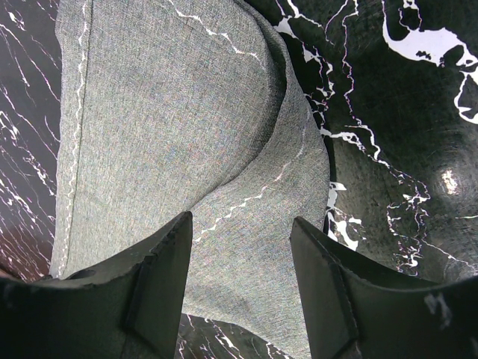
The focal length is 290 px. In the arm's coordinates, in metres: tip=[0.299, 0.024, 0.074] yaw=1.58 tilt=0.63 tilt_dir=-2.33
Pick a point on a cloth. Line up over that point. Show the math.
Cloth: pixel (187, 114)
Where the gripper would land: (275, 182)
Gap right in the picture: about -0.075 m
Gap up in the picture: about 0.036 m
Picture right, in the arm's axes = (cos(yaw), sin(yaw)) = (cos(1.58), sin(1.58)) = (-0.009, 1.000)
Picture up, in the arm's axes = (-sin(yaw), cos(yaw)) = (-1.000, -0.009)
Move = gap right * picture right + gap up * picture up = -0.075 * (-0.009, 1.000) + 0.036 * (-1.000, -0.009) = (-0.035, -0.075) m
New position = tip + move = (0.299, 0.024) + (-0.035, -0.075) = (0.264, -0.051) m
Distance to move = sqrt((-0.035)^2 + (-0.075)^2) = 0.083 m
Already lined up (within 0.02 m)? 0.083 >= 0.02, so no
